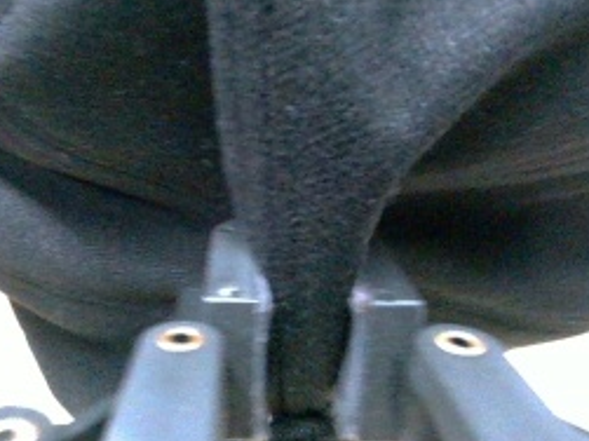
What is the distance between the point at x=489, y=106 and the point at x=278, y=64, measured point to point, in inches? 1.5 in.
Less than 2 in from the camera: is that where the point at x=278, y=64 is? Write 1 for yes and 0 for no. 0
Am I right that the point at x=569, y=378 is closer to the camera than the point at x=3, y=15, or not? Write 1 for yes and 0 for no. 0
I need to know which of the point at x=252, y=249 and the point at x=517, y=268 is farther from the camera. The point at x=517, y=268.
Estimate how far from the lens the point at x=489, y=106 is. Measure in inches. 3.4 in.
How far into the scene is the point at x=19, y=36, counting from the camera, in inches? 3.8 in.
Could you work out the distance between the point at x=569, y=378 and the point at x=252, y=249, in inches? 12.5 in.
